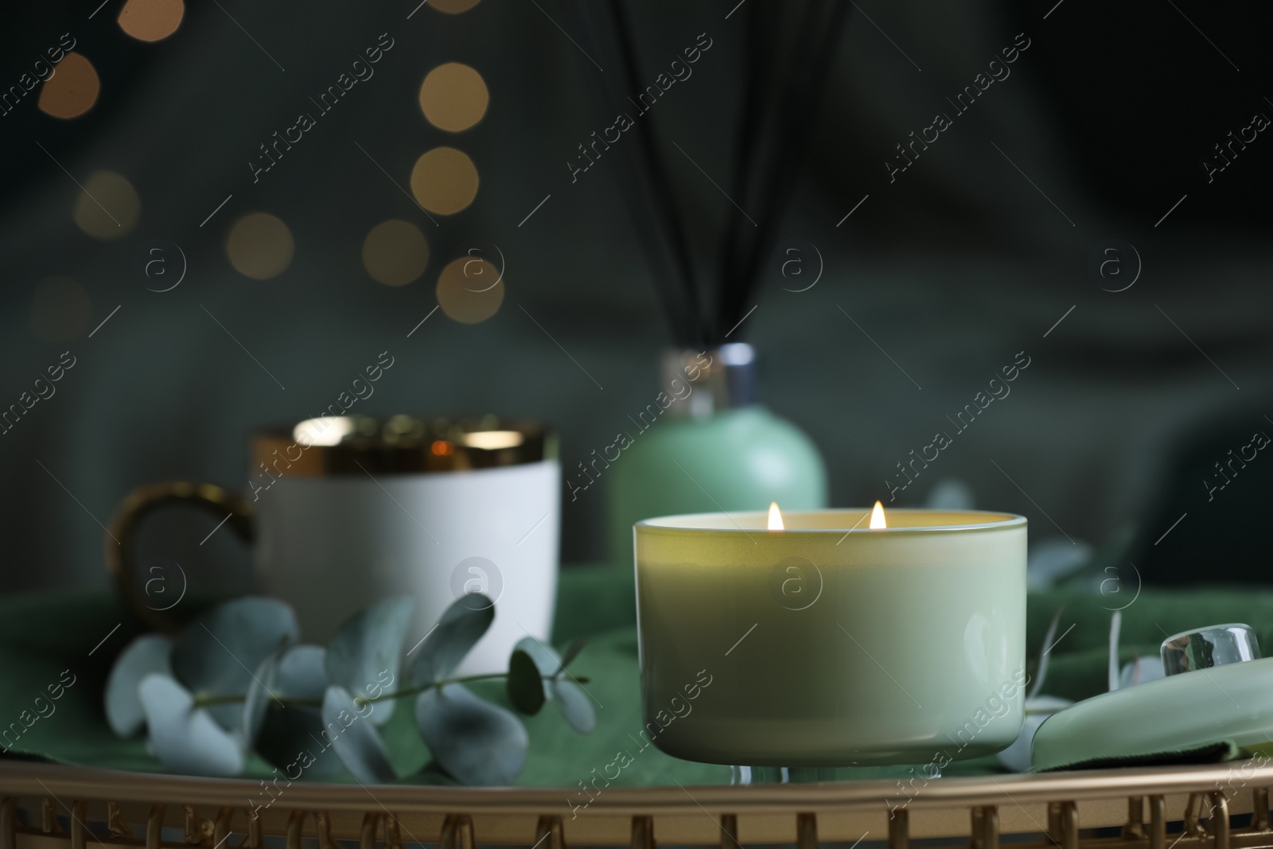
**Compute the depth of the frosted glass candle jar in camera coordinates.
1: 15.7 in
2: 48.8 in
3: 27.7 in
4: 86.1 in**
1

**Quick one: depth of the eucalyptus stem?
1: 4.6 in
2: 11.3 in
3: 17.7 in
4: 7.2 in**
3

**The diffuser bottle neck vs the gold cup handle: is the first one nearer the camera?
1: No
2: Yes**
1

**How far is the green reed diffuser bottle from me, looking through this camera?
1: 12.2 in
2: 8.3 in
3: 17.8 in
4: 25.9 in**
4

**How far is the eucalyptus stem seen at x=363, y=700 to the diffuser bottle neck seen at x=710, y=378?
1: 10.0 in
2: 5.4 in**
1

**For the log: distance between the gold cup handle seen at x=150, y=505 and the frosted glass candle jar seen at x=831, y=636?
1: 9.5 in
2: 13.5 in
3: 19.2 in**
1

